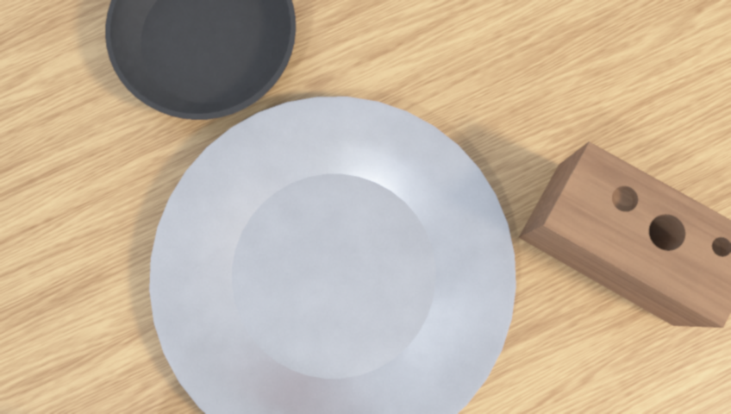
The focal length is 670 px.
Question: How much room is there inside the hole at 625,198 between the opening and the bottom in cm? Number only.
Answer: 0.8

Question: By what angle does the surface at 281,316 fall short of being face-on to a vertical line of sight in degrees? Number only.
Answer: 0

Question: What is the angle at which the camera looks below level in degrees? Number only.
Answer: 81

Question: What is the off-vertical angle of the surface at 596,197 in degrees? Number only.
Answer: 90

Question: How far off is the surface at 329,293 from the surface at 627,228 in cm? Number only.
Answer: 19.8

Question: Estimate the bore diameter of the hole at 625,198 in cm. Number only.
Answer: 1.6

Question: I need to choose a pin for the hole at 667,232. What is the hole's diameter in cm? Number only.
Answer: 2.3

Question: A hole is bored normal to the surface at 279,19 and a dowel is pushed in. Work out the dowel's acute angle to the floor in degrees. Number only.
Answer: 46

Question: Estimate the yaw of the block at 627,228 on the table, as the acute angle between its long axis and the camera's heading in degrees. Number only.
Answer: 60

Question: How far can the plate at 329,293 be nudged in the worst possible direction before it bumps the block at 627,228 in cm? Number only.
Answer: 1.0

